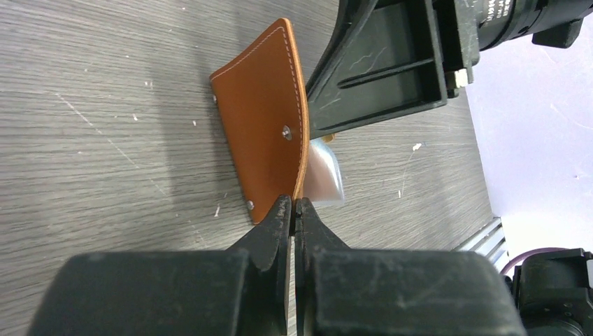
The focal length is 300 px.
**Question:** How far does pixel (345, 190) lie from the point of view of this shot?
A) 0.131 m
B) 0.607 m
C) 0.282 m
D) 1.304 m
**Answer:** C) 0.282 m

**Question:** Give me the range from the camera to pixel (219, 132).
A) 0.201 m
B) 0.138 m
**Answer:** A) 0.201 m

**Question:** Find the distance between pixel (119, 61) and the camera.
A) 0.165 m
B) 0.277 m
**Answer:** A) 0.165 m

**Question:** Can you tell if pixel (412, 64) is more than 0.26 m away from the camera?
A) No
B) Yes
**Answer:** A) No

**Question:** Quick sanity check: pixel (306, 243) more than 0.15 m out from the camera?
A) No
B) Yes
**Answer:** A) No

**Question:** Tell me the distance from the camera to pixel (550, 157).
A) 0.275 m
B) 0.139 m
C) 0.541 m
D) 1.066 m
**Answer:** C) 0.541 m

